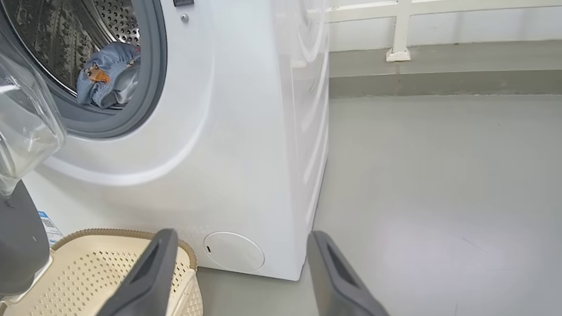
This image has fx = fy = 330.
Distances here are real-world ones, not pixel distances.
Q: Can you measure pixel x=517, y=232 to pixel x=472, y=263?
A: 113 millimeters
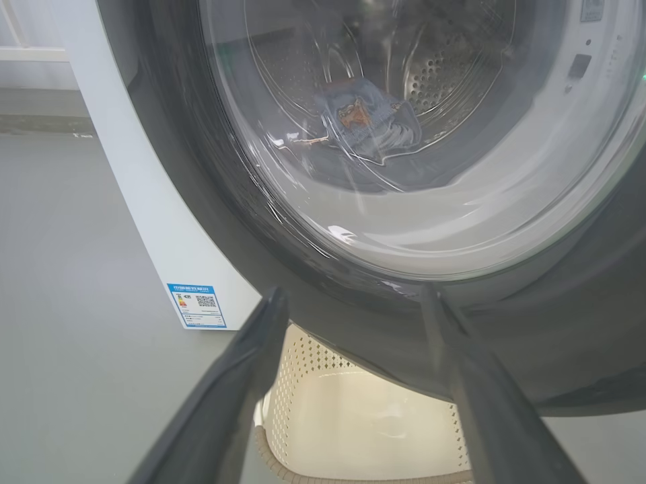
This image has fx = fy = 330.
Q: Can you measure pixel x=149, y=170 to pixel x=17, y=320?
A: 444 millimeters
